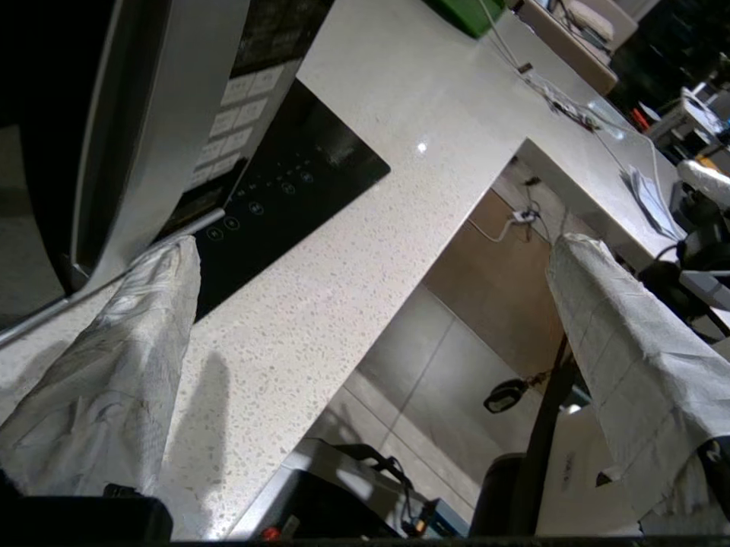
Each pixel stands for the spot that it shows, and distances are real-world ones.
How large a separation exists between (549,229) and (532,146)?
201.5 centimetres

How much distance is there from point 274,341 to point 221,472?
3.72 inches

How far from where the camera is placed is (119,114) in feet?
0.49

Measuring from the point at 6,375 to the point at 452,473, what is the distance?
1448 mm

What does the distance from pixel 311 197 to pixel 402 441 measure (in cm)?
118.2

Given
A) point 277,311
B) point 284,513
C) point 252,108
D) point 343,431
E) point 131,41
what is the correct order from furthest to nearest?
point 343,431 → point 284,513 → point 277,311 → point 252,108 → point 131,41

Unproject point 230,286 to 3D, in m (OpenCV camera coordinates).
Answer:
(-0.092, 0.008, 0.333)

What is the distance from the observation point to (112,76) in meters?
0.14

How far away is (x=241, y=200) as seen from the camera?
380mm

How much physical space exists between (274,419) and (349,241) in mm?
181

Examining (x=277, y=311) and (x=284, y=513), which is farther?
(x=284, y=513)

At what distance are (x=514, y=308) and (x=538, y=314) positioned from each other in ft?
0.51

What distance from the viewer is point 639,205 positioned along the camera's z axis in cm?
91.1

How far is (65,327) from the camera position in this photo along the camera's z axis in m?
0.26

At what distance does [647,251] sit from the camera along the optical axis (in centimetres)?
81.1

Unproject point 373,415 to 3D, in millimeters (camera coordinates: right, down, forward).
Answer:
(21, 414, 1450)

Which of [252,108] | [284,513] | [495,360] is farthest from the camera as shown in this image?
[495,360]

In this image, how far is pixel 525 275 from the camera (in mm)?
2340

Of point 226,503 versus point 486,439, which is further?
point 486,439

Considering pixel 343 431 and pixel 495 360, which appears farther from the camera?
pixel 495 360

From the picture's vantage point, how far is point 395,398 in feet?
5.03

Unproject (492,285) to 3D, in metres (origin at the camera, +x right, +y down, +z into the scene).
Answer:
(0.529, 0.050, 2.143)

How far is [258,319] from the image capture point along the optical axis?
337mm
